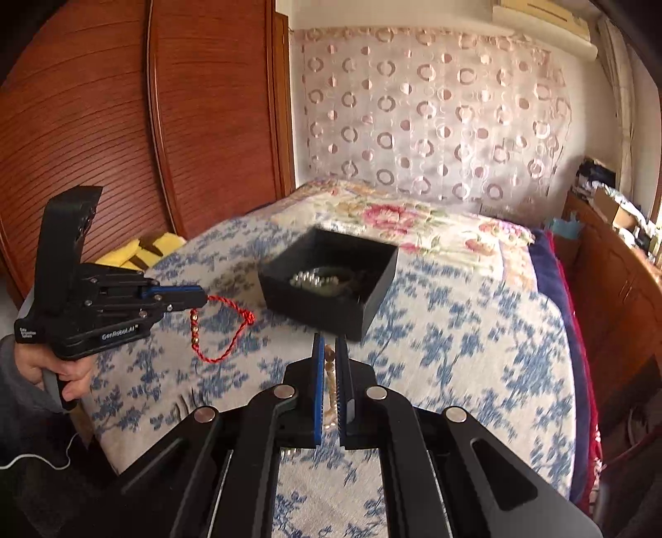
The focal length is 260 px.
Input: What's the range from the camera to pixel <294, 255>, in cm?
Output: 34
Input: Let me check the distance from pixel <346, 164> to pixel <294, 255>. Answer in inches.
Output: 81
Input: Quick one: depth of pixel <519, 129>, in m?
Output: 1.26
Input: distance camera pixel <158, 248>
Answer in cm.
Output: 62
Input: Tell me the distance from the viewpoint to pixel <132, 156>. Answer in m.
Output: 0.63
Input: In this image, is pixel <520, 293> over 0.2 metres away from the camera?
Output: Yep.
